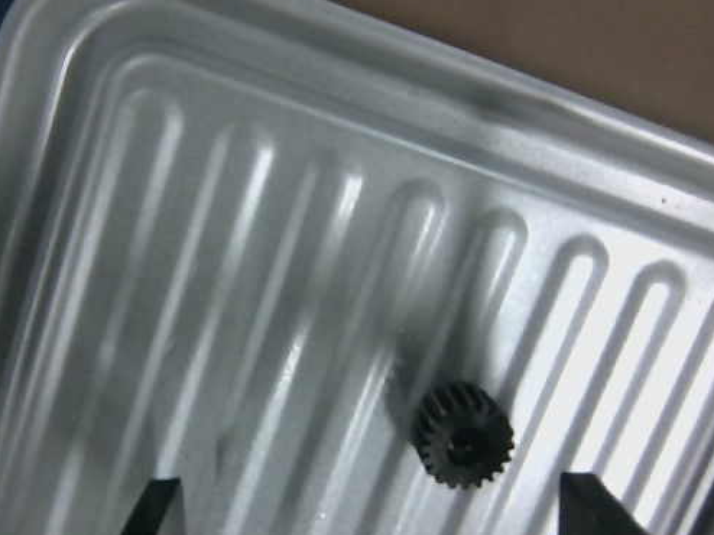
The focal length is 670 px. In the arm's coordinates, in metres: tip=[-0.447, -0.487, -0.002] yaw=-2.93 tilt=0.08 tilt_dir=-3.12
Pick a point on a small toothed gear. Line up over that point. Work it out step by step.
Small toothed gear: at (461, 431)
Where the gripper would land: (367, 496)
Error right in the image: about 0.020 m
Error up in the image: about 0.020 m
Image right, in the arm's axes = (cos(yaw), sin(yaw)) = (cos(-2.93), sin(-2.93)) = (-0.978, -0.210)
Image up, in the arm's axes = (-sin(yaw), cos(yaw)) = (0.210, -0.978)
Move = error right * image right + error up * image up = 0.020 * (-0.978, -0.210) + 0.020 * (0.210, -0.978) = (-0.015, -0.024) m
New position = tip + move = (-0.447, -0.487) + (-0.015, -0.024) = (-0.462, -0.511) m
Length of the move = sqrt((-0.015)^2 + (-0.024)^2) = 0.028 m
Lined up before moving (within 0.02 m)? 0.028 >= 0.02, so no
